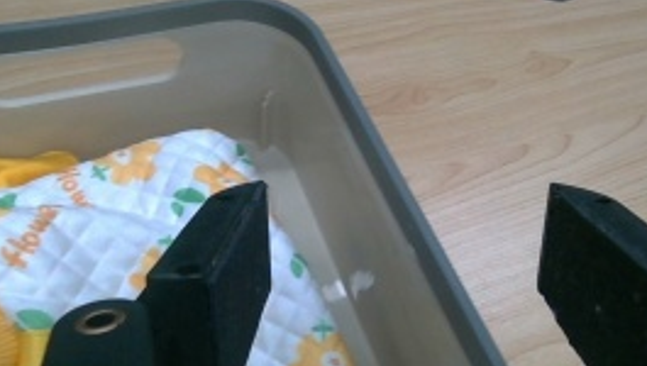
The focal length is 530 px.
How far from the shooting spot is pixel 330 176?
0.237 m

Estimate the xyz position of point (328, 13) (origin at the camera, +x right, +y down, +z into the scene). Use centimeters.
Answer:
(0.4, -12.1, 38.0)

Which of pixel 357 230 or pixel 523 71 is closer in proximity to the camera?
pixel 357 230

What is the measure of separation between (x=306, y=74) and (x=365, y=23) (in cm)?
15.7

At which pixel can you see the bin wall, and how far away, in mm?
(377, 181), 194 mm

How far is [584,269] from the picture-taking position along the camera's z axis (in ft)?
0.276

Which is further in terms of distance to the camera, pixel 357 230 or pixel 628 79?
pixel 628 79

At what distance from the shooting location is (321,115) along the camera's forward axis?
233mm

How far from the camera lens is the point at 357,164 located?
0.203 m

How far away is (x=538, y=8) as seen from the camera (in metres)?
0.407

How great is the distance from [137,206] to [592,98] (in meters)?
0.297

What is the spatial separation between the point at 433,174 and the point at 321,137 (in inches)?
3.56

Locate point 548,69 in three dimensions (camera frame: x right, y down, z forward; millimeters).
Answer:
(158, -80, 365)

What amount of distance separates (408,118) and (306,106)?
9.9cm

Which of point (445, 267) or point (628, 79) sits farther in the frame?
point (628, 79)

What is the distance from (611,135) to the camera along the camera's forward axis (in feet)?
1.087

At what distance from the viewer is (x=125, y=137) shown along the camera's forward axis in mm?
264

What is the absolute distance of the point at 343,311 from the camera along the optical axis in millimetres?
245
